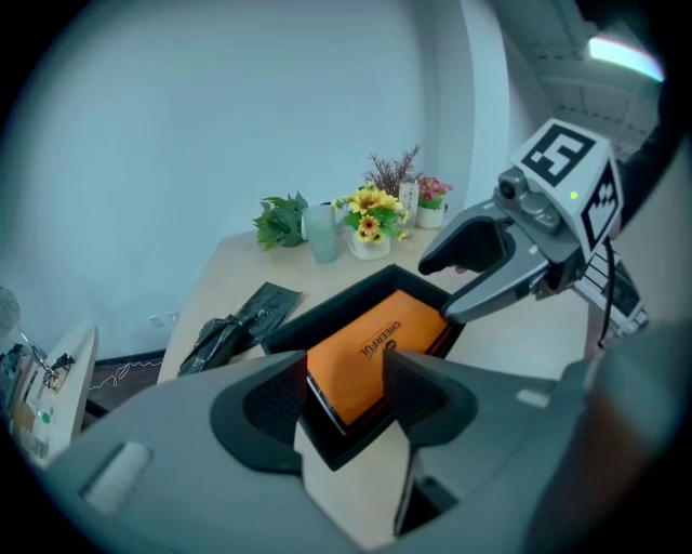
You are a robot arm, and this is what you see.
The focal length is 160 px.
Tell me: the spot at (393, 403) or the spot at (441, 328), which is nearer the camera?
The spot at (393, 403).
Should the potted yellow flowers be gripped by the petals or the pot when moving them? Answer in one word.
Pot
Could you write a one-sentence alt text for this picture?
Two robotic grippers reach toward an open black box holding an orange item on a pale table decorated with flowers.
How much extra depth does the spot at (436, 187) have over the spot at (327, 400)?
37.2 centimeters.
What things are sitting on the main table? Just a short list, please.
Potted flowers, leafy greenery, a cup, a black bag, a box with an orange item
I'd like the distance from the camera to the pack at (373, 346).
14.6 centimeters.
Is the spot at (203, 225) more than 100 centimeters from where the picture was taken?
No.
